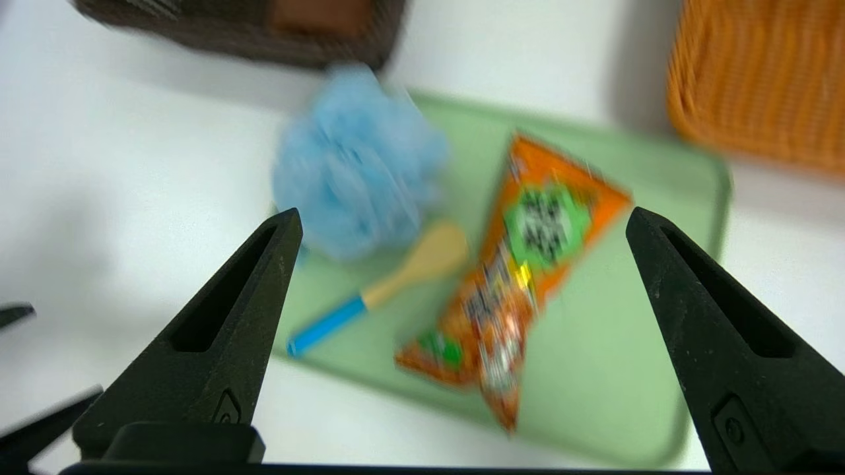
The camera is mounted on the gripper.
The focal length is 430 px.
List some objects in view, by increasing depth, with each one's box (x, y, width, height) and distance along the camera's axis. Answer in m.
- blue bath sponge: [272, 65, 177, 196]; 0.291 m
- orange snack bag: [395, 135, 235, 297]; 0.328 m
- green tray: [275, 94, 456, 374]; 0.342 m
- orange wicker basket: [668, 0, 177, 177]; 0.365 m

